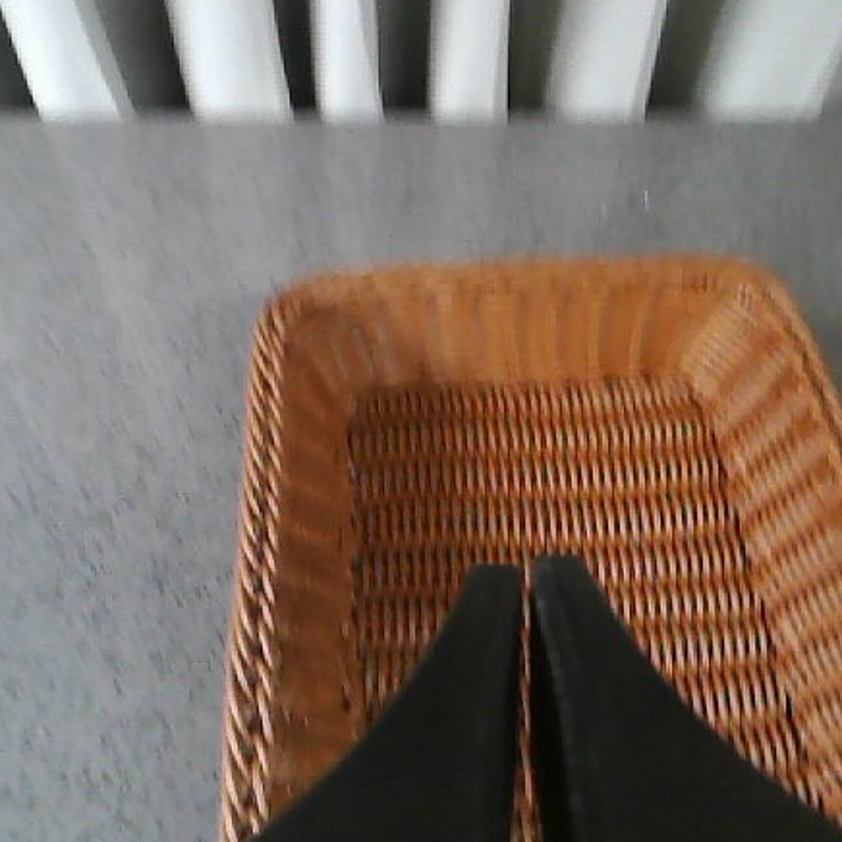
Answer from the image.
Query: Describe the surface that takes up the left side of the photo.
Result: It is a flat, grey surface with a speckled look.
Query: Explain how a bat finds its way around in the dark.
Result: Most bats make high-pitched sounds and listen for the echoes that bounce back.
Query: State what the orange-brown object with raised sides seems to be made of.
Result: Woven wicker or rattan-like strands
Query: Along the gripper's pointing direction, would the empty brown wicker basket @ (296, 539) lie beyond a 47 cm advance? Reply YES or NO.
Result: NO
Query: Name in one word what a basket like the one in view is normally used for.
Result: Storage
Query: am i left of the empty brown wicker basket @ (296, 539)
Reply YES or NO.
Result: NO
